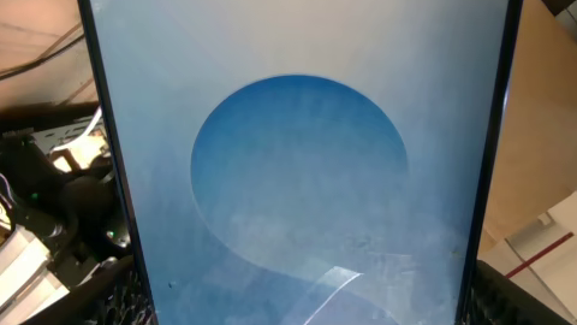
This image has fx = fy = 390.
- Please determine how far apart the brown cardboard box near (571, 130) and the spot at (227, 39) are.
- about 1.022 meters
- Between the brown cardboard box near (571, 130) and the spot at (468, 86), which is at greater depth?
- the brown cardboard box near (571, 130)
- For this image, determine the depth of the spot at (227, 39).
- about 0.070 meters
- In this picture, how far from the camera is the spot at (262, 5)?
- about 0.067 meters
- How far is the spot at (49, 324) from me, looking through this camera?
- about 0.065 meters
- Need depth of the spot at (326, 92) from the camera.
- about 0.073 meters
